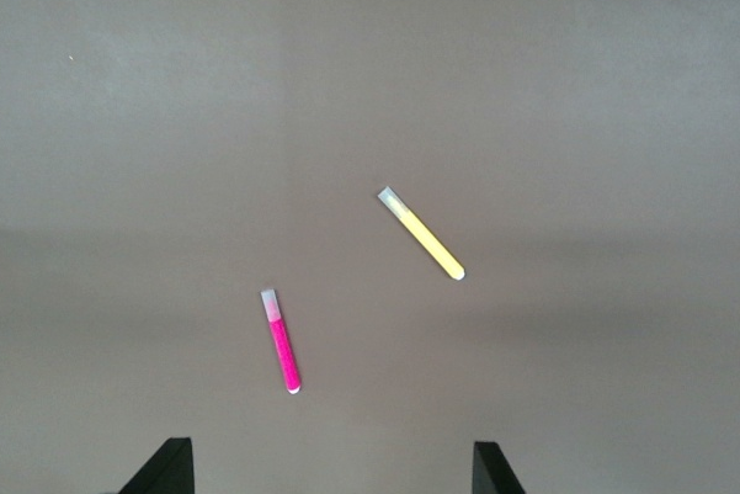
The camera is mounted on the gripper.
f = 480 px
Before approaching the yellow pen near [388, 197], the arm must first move 3.6 cm right and 10.6 cm up.
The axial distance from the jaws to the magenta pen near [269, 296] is 39.0 cm.
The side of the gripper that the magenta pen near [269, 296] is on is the left.
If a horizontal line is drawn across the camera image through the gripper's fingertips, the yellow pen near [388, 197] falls above it.
